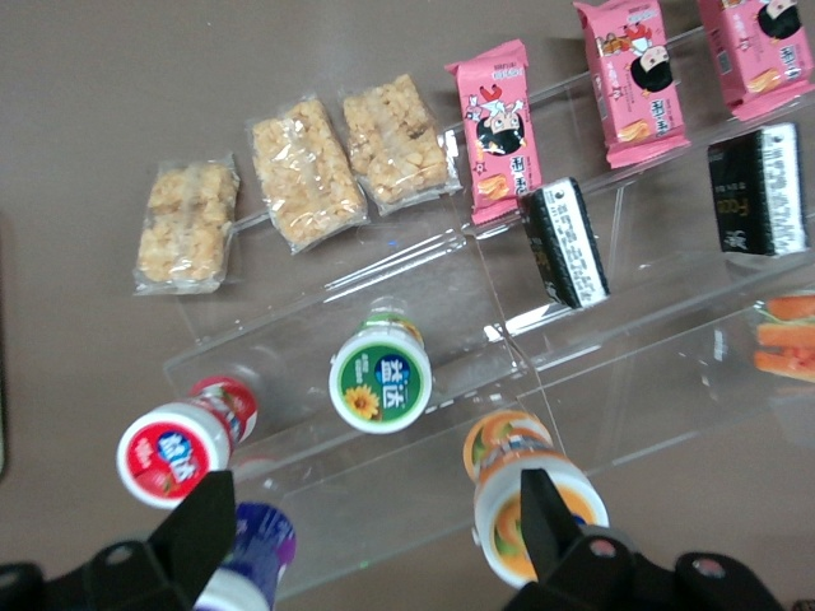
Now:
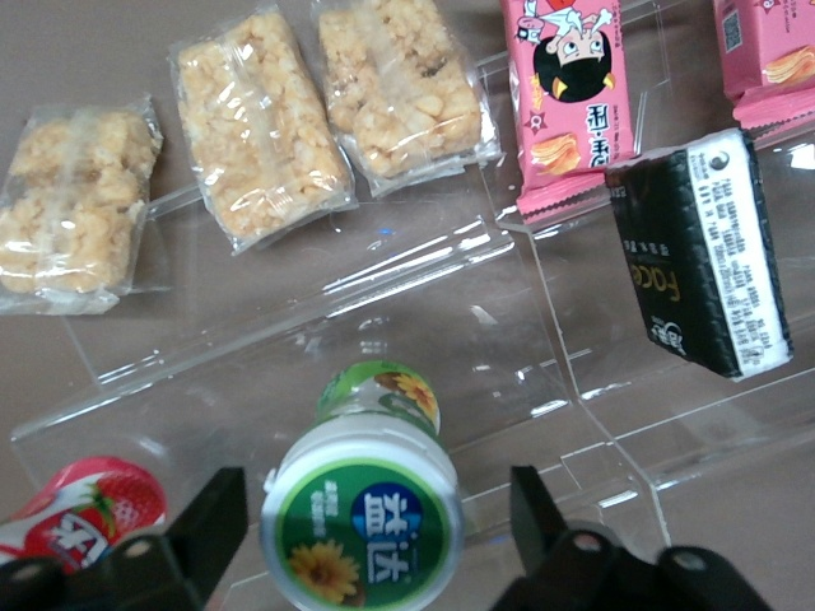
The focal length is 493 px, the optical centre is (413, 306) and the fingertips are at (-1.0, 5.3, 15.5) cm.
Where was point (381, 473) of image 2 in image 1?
[389, 350]
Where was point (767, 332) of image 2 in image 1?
[592, 283]
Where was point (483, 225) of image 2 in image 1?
[453, 232]
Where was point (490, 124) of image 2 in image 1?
[453, 168]
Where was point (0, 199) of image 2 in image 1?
[144, 222]
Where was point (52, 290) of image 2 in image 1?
[179, 279]
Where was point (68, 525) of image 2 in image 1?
[215, 401]
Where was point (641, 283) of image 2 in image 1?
[537, 262]
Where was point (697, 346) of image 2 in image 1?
[561, 293]
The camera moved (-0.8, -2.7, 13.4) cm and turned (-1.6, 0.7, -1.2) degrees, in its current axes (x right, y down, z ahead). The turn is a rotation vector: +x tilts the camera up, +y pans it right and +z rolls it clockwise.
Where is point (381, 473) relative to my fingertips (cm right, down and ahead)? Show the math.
In image 1: (389, 350)
Lens distortion: small
Without the rotation = (389, 350) rotated by (1.6, -0.7, 1.2) degrees = (382, 336)
Disparity in y = 336 - 473 = -137 px
Pixels from centre = 336 - 306 = 30 px
Depth = (focal length · move down - pixels from centre · move ahead) / disparity = (493 · (-2.7) - 30 · 13.4) / (-137) = (-1331.1 - 402) / (-137) = -1733.1 / (-137) = 12.7 cm
Right of the camera = (x - centre x) · depth / focal length = (381 - 413) · 12.7 / 493 = -0.8 cm
Down from the camera = (y - centre y) · depth / focal length = (473 - 306) · 12.7 / 493 = 4.3 cm
From the fingertips = (right, down, depth) - fingertips = (-0.8, 4.3, 12.7) - (-1.0, 5.3, 15.5) = (0.2, -1.0, -2.8) cm
Would the fingertips close on that exact spot? maybe
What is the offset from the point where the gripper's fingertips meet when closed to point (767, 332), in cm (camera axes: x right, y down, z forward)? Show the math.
In image 1: (592, 283)
Lens distortion: small
Without the rotation = (592, 283) rotated by (1.6, -0.7, 1.2) degrees = (586, 273)
Disparity in x = 586 - 767 = -181 px
Pixels from centre = 586 - 413 = 173 px
Depth = (focal length · move right - pixels from centre · move ahead) / disparity = (493 · (-0.8) - 173 · 13.4) / (-181) = (-394.4 - 2318.2) / (-181) = -2712.6 / (-181) = 15.0 cm
Right of the camera = (x - centre x) · depth / focal length = (767 - 413) · 15.0 / 493 = 10.8 cm
Down from the camera = (y - centre y) · depth / focal length = (332 - 306) · 15.0 / 493 = 0.8 cm
From the fingertips = (right, down, depth) - fingertips = (10.8, 0.8, 15.0) - (-1.0, 5.3, 15.5) = (11.8, -4.5, -0.5) cm
Would the fingertips close on that exact spot? no
